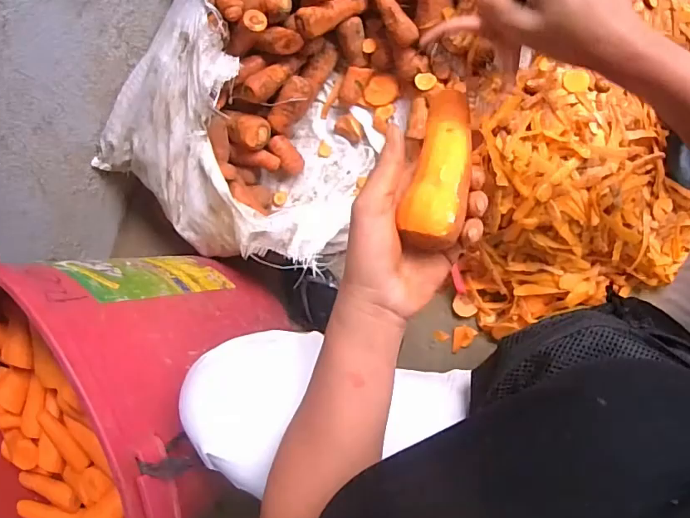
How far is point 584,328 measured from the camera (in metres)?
0.336

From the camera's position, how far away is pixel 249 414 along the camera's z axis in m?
0.394

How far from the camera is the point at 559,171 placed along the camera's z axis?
2.085 feet

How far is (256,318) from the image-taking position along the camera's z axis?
779 millimetres

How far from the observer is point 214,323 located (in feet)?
2.183

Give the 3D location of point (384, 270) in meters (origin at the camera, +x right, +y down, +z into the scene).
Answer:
(0.025, 0.008, 0.322)

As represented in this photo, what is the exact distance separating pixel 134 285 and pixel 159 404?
6.77 inches

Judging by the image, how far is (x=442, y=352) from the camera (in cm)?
85.4

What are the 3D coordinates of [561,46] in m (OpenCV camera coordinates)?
(0.126, -0.128, 0.265)

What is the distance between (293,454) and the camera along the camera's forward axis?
0.343m

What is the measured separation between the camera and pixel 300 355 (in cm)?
42.3

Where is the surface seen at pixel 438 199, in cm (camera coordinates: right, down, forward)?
(5.7, -3.7, 30.7)

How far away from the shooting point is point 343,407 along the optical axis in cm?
33.5

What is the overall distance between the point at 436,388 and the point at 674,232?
51.5 centimetres
